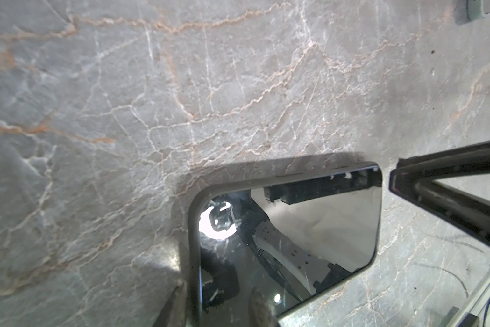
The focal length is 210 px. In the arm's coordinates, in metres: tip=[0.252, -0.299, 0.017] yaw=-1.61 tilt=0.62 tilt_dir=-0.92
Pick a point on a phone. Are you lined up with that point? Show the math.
Phone: pixel (284, 236)
Going straight down, the gripper lands at: (211, 296)
Offset right in the picture ≈ 0.044 m
Offset up in the picture ≈ 0.019 m
Picture right, in the arm's axes = (cos(yaw), sin(yaw)) = (cos(-1.61), sin(-1.61)) = (-0.039, -0.999)
Picture up, in the arm's axes = (-sin(yaw), cos(yaw)) = (0.999, -0.039)
Move = offset right × picture right + offset up × picture up = 0.044 × (-0.039, -0.999) + 0.019 × (0.999, -0.039) = (0.017, -0.045) m
New position = tip + move = (0.252, -0.299) + (0.017, -0.045) = (0.269, -0.344) m
Distance to move = √(0.017² + (-0.045)²) = 0.048 m
Lined up (within 0.02 m)? 0.048 ≥ 0.02, so no
